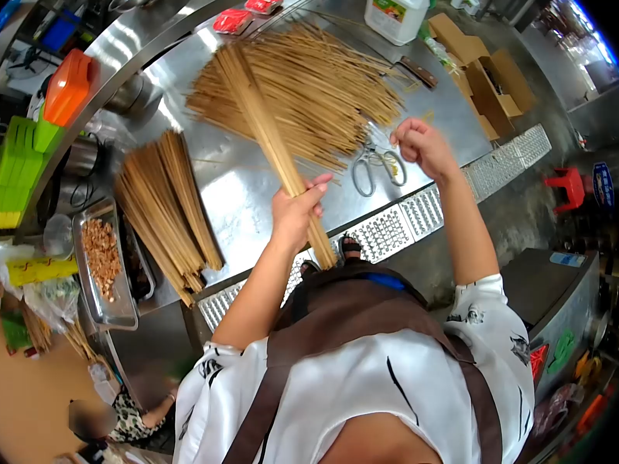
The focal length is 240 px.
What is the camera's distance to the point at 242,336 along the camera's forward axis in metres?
0.329

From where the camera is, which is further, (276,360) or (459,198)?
(459,198)

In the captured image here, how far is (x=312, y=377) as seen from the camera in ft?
0.657

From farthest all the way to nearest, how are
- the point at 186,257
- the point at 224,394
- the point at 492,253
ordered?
the point at 186,257 → the point at 492,253 → the point at 224,394

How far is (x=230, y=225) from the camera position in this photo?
1.817 ft

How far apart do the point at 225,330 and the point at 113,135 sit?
81.2 cm

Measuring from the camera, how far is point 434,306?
1.306m

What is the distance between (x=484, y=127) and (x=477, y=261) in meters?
1.088

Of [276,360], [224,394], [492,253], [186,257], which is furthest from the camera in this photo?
[186,257]

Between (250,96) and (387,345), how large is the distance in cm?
36.2

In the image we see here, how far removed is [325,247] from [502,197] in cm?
178.1

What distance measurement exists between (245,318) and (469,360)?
304 mm

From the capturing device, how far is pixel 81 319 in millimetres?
604

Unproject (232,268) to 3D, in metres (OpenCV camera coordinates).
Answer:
(-0.187, 0.089, 0.558)

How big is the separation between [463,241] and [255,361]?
35.1 centimetres

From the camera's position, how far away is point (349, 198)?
53.2cm

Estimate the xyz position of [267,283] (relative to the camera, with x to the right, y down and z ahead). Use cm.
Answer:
(-6.1, 7.5, 34.0)

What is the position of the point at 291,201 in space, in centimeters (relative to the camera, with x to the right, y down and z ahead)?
(-2.5, -4.3, 34.1)

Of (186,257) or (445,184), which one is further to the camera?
(186,257)

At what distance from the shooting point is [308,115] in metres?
0.482

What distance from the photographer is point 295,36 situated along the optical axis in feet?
1.648

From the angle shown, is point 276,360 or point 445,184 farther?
point 445,184

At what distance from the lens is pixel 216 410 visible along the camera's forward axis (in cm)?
16.6
